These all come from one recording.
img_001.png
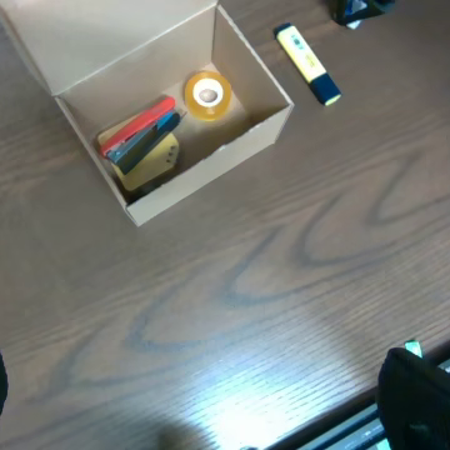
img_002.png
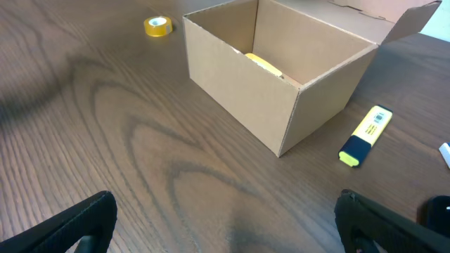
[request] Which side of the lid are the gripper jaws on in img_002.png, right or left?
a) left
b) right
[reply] a) left
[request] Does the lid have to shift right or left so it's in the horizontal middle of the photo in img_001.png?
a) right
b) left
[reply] a) right
